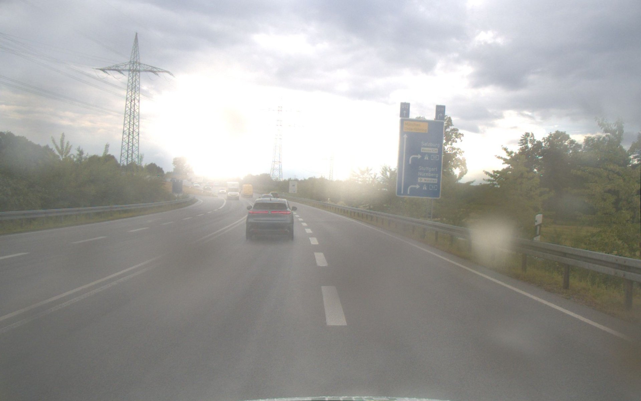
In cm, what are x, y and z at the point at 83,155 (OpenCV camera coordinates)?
(-2021, -328, 4490)

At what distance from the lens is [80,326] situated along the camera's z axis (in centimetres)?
638

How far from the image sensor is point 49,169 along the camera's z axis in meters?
35.6

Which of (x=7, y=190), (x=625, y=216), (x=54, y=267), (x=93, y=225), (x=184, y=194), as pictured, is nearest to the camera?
(x=54, y=267)

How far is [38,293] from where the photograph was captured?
28.3 ft

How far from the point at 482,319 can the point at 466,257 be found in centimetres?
806

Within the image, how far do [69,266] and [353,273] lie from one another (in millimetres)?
6292

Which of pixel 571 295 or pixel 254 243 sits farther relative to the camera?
pixel 254 243

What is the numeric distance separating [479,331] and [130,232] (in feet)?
64.5

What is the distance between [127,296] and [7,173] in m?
28.8

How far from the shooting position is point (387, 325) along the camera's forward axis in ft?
21.7

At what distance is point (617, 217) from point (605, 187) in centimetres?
108

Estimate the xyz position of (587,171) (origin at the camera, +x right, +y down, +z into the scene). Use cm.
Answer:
(948, -88, 1951)

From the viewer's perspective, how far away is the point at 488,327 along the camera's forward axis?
6.61 metres

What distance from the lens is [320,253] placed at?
1552 cm

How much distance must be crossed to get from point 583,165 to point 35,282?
17.8m

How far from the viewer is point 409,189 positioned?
3321cm

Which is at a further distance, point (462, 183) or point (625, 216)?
point (462, 183)

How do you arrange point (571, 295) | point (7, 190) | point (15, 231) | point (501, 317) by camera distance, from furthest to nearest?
point (7, 190) > point (15, 231) > point (571, 295) > point (501, 317)

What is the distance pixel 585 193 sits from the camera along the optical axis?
18505 mm

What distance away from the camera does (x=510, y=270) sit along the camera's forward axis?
39.9 feet

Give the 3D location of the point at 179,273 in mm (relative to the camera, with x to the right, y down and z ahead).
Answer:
(-3095, 1530, 11393)

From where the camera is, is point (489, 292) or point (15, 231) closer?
point (489, 292)
